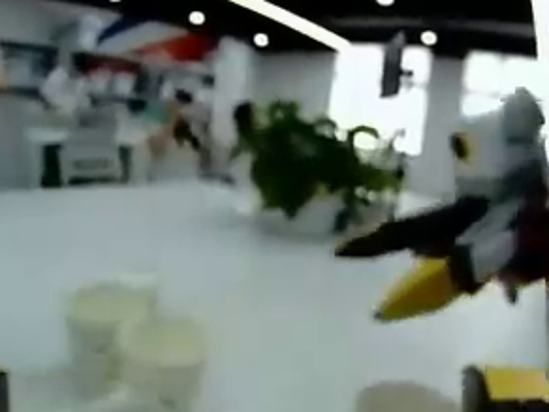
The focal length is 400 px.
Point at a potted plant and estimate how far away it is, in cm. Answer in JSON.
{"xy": [311, 177], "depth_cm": 83.2}
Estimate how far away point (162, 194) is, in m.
1.20
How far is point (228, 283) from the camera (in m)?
0.61
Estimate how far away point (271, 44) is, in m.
6.69
